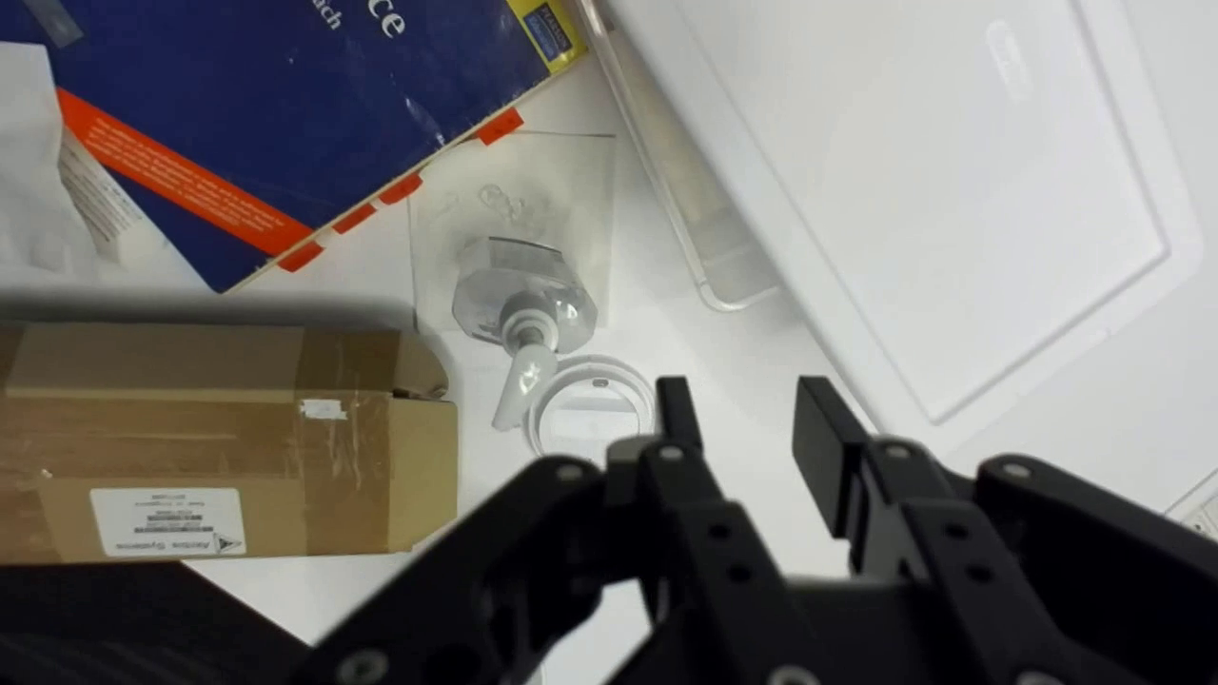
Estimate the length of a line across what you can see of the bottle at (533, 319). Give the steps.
Actual size ≈ 5.9 cm
Opposite edges: (479, 339), (590, 299)
Size in the image = sqrt((590 - 479)^2 + (339 - 299)^2) = 118 px
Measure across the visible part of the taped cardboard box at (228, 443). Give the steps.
Actual size ≈ 14.2 cm
Opposite edges: (228, 326), (228, 556)
Size in the image = 556 - 326 = 230 px
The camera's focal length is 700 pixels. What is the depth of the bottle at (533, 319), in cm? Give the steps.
Distance from the camera = focal length * actual size / size in the image = 700 * 5.9 / 118 = 35.0 cm
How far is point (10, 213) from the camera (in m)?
0.374
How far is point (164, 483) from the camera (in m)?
0.397
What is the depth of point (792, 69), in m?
0.312
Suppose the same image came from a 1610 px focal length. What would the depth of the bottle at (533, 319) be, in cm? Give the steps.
Distance from the camera = focal length * actual size / size in the image = 1610 * 5.9 / 118 = 80.5 cm
